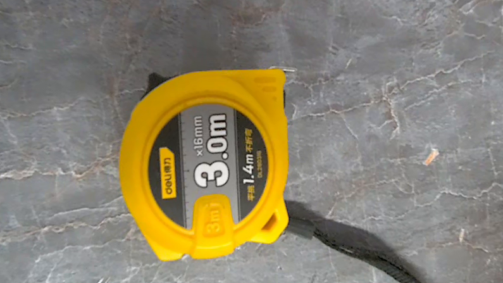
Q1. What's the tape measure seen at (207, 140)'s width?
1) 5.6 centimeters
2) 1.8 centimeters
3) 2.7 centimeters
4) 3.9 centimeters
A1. 1)

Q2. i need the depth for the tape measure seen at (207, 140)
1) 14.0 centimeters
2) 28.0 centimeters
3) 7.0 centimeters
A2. 1)

